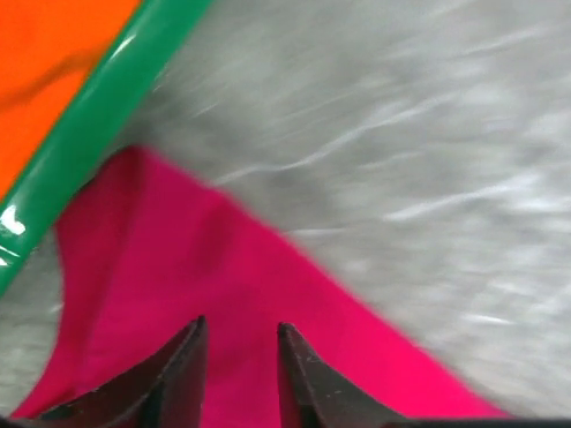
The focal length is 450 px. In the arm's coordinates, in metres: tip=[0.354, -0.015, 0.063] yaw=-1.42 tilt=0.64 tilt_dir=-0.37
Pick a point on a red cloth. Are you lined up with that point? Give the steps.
Red cloth: at (162, 252)
Going straight down, the gripper lands at: (206, 284)
Error right in the picture ≈ -0.018 m
Error up in the picture ≈ 0.016 m
Picture right, in the arm's axes = (cos(yaw), sin(yaw)) = (cos(-1.42), sin(-1.42)) = (0.150, -0.989)
Picture up, in the arm's axes = (-sin(yaw), cos(yaw)) = (0.989, 0.150)
Move = error right × picture right + error up × picture up = -0.018 × (0.150, -0.989) + 0.016 × (0.989, 0.150) = (0.013, 0.020) m
Goal = tip + move = (0.354, -0.015) + (0.013, 0.020) = (0.367, 0.005) m
Distance to move = √(0.013² + 0.020²) = 0.024 m
Lined up (within 0.02 m)? 0.024 ≥ 0.02, so no
